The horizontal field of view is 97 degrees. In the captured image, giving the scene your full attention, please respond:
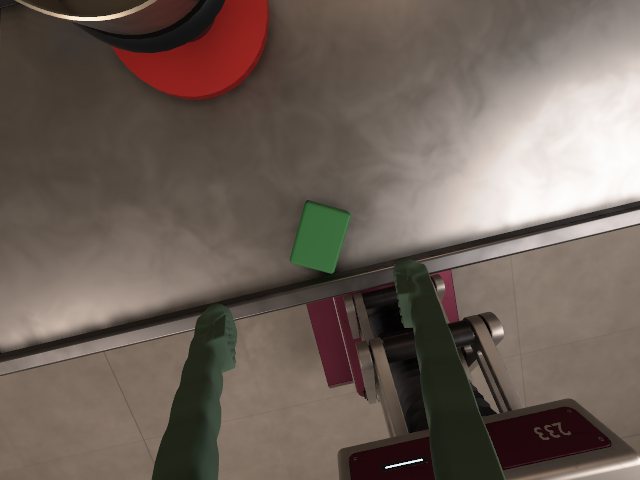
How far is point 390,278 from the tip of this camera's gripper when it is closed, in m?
0.193

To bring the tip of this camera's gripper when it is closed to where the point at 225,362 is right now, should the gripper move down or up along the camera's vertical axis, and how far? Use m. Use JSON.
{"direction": "down", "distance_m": 0.022}

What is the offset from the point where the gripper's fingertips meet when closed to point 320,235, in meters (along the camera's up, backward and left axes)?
(0.041, -0.151, -0.004)

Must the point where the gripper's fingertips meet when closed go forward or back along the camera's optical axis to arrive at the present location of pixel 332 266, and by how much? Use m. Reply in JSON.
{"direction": "forward", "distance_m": 0.159}

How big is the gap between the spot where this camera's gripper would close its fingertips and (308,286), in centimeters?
17.4

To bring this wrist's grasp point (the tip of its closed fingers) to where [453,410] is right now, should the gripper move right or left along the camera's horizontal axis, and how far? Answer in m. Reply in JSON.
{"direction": "right", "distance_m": 0.035}

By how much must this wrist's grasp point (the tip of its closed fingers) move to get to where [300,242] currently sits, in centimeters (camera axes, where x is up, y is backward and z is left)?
(3.3, -15.2, 1.9)

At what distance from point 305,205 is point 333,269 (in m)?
0.081

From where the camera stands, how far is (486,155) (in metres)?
0.338

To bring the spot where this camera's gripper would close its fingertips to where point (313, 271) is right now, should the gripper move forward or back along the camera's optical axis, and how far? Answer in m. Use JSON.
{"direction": "forward", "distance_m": 0.193}

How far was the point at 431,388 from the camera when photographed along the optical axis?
0.074m

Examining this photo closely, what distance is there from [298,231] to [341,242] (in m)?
0.051

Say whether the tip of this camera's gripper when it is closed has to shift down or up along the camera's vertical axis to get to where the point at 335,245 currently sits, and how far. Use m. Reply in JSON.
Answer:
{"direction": "up", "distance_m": 0.030}

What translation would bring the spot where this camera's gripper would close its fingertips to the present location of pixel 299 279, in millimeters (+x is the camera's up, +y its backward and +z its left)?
(-15, -195, 23)

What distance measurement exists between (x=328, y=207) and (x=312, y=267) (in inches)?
2.84

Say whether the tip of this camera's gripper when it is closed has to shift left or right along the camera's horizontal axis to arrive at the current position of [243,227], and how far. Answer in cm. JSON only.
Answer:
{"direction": "left", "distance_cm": 9.1}

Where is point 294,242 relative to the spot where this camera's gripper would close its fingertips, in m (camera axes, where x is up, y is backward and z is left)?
(0.033, -0.154, 0.026)

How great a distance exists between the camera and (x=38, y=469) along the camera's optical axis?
135.1 cm

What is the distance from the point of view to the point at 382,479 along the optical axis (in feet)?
0.976

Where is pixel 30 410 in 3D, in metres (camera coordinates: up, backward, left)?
(-0.778, -1.283, 1.321)
